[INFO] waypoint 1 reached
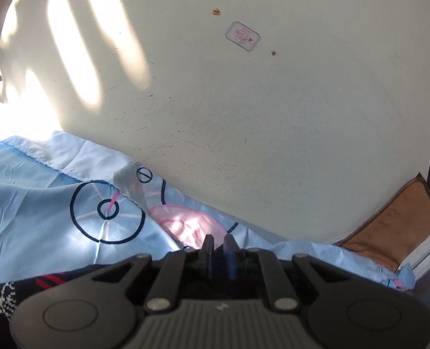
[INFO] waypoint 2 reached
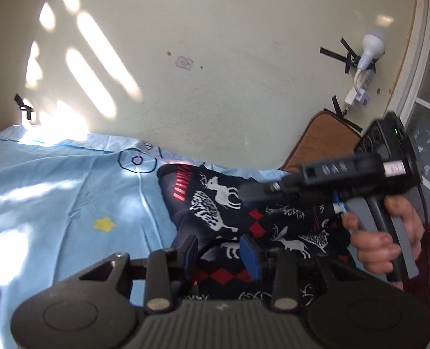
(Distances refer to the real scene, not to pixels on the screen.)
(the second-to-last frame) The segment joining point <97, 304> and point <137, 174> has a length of 8.3 inches.
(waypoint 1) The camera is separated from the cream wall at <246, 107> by 9.7 inches.
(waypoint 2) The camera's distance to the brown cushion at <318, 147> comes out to 23.9 inches.
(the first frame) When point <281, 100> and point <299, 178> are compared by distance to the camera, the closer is point <281, 100>.
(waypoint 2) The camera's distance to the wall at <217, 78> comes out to 18.1 inches.
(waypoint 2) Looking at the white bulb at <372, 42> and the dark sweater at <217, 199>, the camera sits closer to the dark sweater.
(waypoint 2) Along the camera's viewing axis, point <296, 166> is 24.3 inches out.
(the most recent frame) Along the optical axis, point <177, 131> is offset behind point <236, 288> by 11.3 inches.
